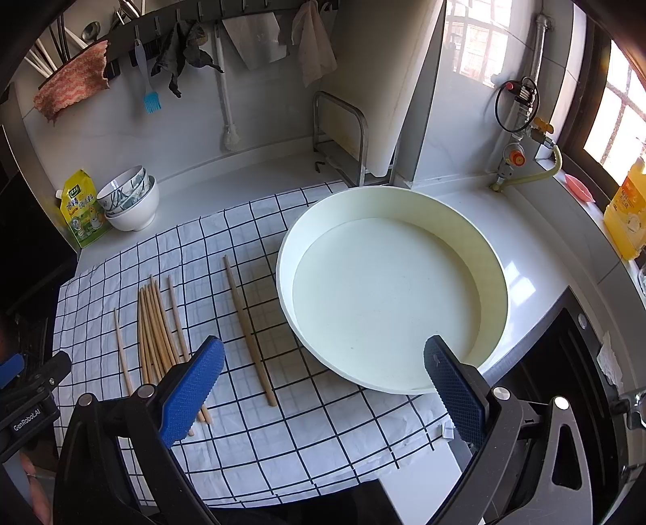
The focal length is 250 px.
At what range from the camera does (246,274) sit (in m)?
0.36

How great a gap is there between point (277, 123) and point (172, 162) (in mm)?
259

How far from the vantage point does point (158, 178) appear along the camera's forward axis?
457 millimetres

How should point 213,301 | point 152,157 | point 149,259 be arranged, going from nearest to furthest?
point 213,301, point 149,259, point 152,157

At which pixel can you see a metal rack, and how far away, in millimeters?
(364, 141), 359 millimeters

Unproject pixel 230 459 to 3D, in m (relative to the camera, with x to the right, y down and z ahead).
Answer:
(-0.109, 0.212, 0.214)

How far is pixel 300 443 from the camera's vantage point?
0.758 ft

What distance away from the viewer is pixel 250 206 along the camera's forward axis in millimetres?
405

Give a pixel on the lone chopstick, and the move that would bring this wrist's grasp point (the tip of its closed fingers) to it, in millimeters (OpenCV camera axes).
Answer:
(248, 331), offset (-100, 37, 181)

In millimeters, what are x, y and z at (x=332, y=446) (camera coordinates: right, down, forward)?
(9, 189, 230)

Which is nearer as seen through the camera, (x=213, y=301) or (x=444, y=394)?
(x=444, y=394)

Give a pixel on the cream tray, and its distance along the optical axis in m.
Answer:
(493, 263), 0.297 m

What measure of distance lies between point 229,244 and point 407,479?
0.43m

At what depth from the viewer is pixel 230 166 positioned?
51.6 cm

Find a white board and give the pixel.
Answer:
(388, 81)

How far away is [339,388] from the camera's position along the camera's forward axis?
0.27 meters

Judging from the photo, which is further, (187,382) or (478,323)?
(478,323)

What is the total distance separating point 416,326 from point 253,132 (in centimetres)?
51.2

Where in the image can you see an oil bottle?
(628, 214)

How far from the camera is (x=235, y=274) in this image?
0.36 meters

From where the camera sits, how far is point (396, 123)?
0.31 meters
